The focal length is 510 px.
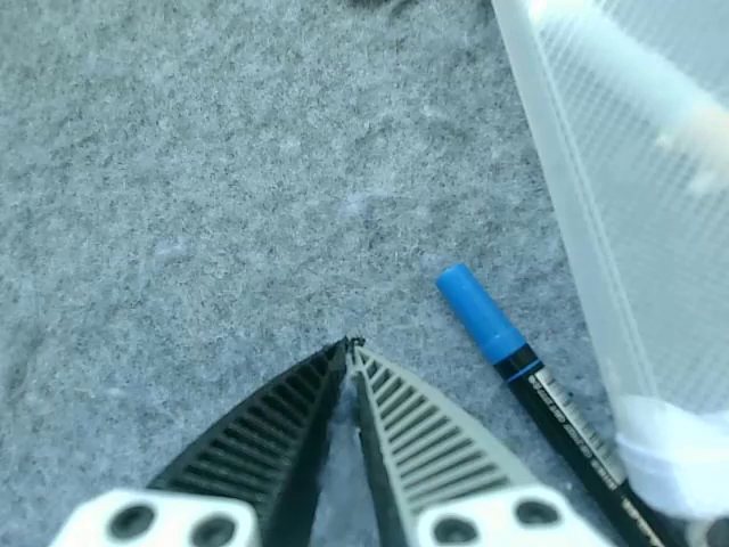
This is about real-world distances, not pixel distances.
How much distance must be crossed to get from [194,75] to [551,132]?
0.370 ft

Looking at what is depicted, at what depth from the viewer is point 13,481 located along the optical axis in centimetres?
17.7

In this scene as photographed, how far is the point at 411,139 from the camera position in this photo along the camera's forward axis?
0.467 feet

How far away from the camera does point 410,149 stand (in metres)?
0.142

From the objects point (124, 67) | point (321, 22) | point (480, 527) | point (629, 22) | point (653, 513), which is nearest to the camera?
point (480, 527)

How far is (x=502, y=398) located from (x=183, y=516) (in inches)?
3.24

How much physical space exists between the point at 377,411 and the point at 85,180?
13.7 centimetres

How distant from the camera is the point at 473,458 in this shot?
89mm

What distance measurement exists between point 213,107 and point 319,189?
0.154 ft

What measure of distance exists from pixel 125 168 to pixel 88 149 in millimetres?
19

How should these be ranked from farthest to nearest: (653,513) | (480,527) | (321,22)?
1. (321,22)
2. (653,513)
3. (480,527)

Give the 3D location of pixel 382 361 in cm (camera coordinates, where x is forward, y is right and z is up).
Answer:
(11.9, 0.4, -2.0)

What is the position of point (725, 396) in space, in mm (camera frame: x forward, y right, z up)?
(115, 81, -27)

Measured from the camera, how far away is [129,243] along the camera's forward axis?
0.170 metres

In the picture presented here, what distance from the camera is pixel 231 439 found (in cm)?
9.5

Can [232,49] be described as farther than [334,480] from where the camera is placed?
Yes

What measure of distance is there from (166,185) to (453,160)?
0.303 feet

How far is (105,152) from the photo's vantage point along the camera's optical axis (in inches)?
6.95

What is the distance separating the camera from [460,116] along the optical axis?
0.139 m

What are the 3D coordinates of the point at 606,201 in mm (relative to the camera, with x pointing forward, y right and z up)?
(126, 59, 18)

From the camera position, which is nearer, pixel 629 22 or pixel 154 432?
pixel 629 22

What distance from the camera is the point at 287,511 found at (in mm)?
84

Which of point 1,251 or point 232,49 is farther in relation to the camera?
point 1,251
